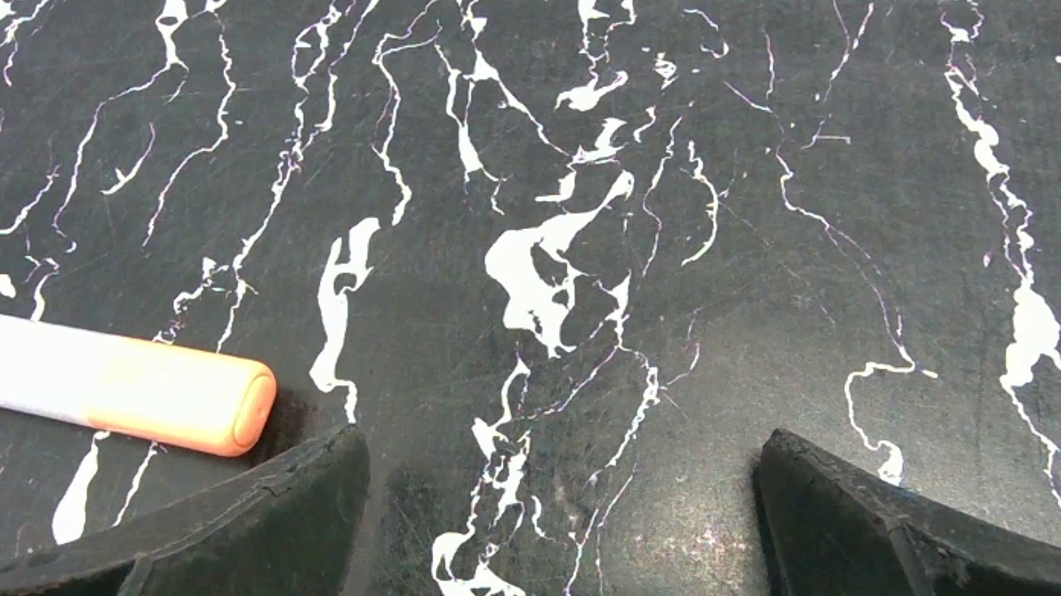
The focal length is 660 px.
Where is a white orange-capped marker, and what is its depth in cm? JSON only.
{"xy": [105, 390], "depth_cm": 15.9}
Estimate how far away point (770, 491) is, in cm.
14.2
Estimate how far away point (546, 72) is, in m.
0.204
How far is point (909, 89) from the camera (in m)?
0.190
